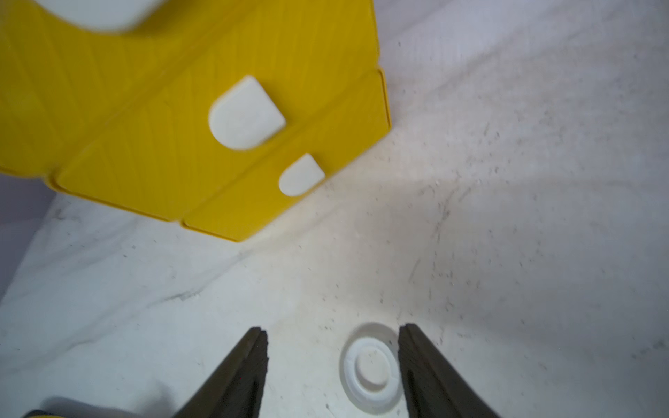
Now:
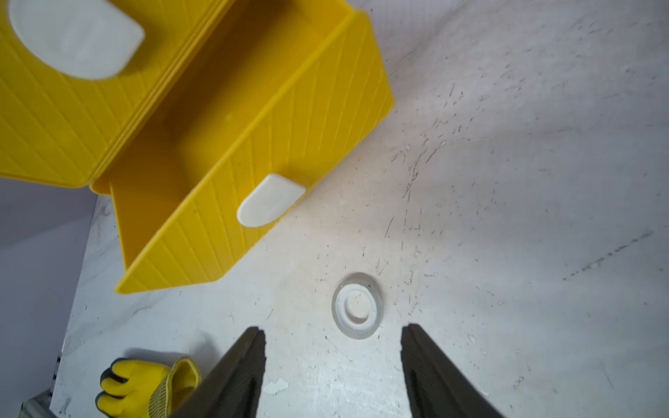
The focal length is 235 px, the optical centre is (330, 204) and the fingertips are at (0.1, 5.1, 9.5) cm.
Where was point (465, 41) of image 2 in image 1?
[499, 84]
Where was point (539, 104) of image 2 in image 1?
[583, 154]
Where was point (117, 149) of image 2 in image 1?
[96, 128]
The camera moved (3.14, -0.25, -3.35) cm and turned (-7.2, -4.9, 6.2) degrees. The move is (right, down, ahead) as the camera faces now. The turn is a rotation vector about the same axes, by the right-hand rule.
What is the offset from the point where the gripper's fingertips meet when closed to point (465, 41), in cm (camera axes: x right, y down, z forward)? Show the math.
In image 1: (499, 84)
Lens distortion: small
With the camera's turn undone = (499, 84) rotated by (7.2, 4.9, -6.2) degrees = (530, 11)
Parallax in x = 530 - 465 = 65 px
Pixels from centre = 530 - 330 = 200 px
Depth = (focal length · move right - pixels from centre · move ahead) / parallax = (235 · 3.14 - 200 · (-3.35)) / 65 = (737.9 - (-670)) / 65 = 1407.9 / 65 = 21.7 cm
Right of the camera ≈ 12.5 cm
Down from the camera ≈ -14.0 cm
From the fingertips = (right, down, depth) - fingertips = (12.5, -14.0, 21.7) - (0.1, 5.1, 9.5) = (12.4, -19.1, 12.2) cm
If I closed now, would that point be between the fingertips? no
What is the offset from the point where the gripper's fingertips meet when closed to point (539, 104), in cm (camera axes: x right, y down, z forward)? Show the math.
In image 1: (583, 154)
Lens distortion: small
With the camera's turn undone = (583, 154) rotated by (7.2, 4.9, -6.2) degrees = (635, 82)
Parallax in x = 635 - 539 = 96 px
Pixels from centre = 635 - 330 = 305 px
Depth = (focal length · move right - pixels from centre · move ahead) / parallax = (235 · 3.14 - 305 · (-3.35)) / 96 = (737.9 - (-1021.75)) / 96 = 1759.65 / 96 = 18.3 cm
Right of the camera ≈ 16.4 cm
Down from the camera ≈ -7.2 cm
From the fingertips = (right, down, depth) - fingertips = (16.4, -7.2, 18.3) - (0.1, 5.1, 9.5) = (16.3, -12.3, 8.8) cm
If I closed now, would that point be between the fingertips? no
